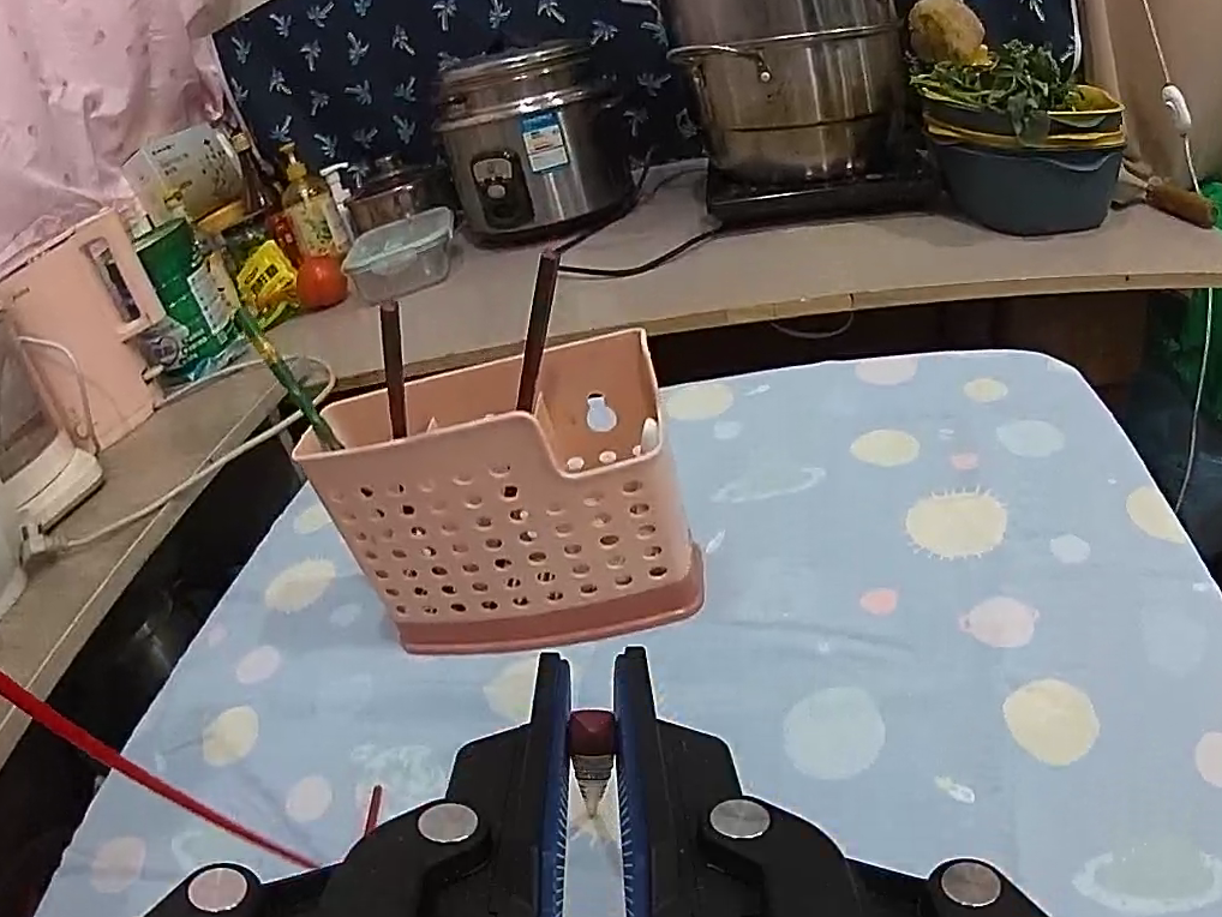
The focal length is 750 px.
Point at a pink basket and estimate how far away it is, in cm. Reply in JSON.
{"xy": [511, 514], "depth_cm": 36.9}
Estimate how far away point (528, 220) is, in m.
0.927
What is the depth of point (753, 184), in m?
0.813
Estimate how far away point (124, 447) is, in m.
0.713
